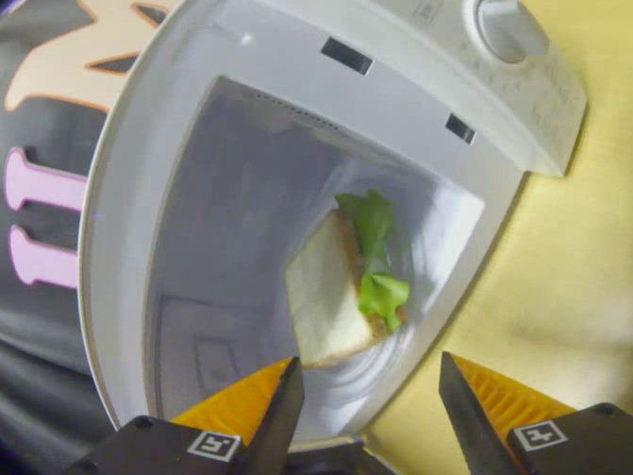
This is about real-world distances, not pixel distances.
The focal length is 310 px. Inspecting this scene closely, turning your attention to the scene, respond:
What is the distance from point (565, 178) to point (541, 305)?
10.6cm

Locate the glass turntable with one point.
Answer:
(409, 266)

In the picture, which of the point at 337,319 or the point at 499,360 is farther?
the point at 337,319

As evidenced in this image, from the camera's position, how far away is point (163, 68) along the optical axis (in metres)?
0.084

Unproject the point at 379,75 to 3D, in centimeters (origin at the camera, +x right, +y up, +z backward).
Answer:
(2.5, 8.3, -11.5)

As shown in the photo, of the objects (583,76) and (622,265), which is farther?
(583,76)

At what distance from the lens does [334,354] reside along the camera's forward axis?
21.9cm

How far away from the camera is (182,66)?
8.7cm

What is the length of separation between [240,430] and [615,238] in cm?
22.7

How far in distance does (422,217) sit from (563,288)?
120 millimetres

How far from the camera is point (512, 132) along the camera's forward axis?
0.431ft

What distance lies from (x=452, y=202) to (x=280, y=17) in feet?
0.559

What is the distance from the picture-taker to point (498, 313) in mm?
184

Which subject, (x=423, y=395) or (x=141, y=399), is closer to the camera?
(x=141, y=399)

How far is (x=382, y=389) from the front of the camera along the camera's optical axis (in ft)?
0.713

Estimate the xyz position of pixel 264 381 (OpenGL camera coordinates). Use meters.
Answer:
(-0.025, -0.071, -0.119)

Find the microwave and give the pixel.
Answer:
(287,172)

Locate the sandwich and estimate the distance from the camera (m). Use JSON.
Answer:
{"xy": [343, 290], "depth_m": 0.224}

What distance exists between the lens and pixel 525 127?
0.122 meters

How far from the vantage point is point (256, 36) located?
0.298ft
